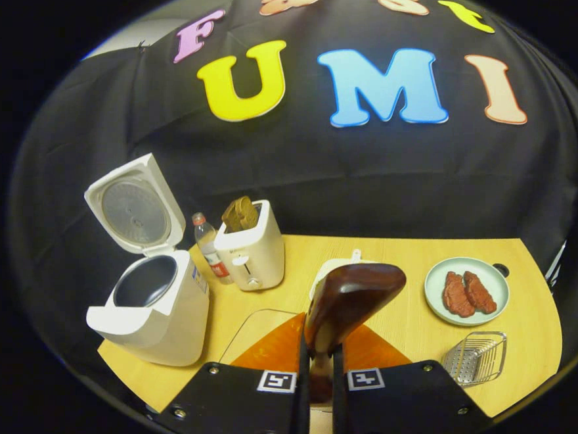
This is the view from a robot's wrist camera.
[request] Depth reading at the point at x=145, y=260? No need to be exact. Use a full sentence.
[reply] The image puts the point at x=145, y=260 at a depth of 43 centimeters.
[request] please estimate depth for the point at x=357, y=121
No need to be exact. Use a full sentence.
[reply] The estimated depth of the point at x=357, y=121 from the camera is 53 centimeters.
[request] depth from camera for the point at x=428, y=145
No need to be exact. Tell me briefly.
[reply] The point at x=428, y=145 is at a depth of 48 centimeters.
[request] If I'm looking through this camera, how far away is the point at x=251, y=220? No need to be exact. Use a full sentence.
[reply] The point at x=251, y=220 lies at roughly 50 centimeters from the camera.
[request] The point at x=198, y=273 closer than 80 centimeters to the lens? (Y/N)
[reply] Y
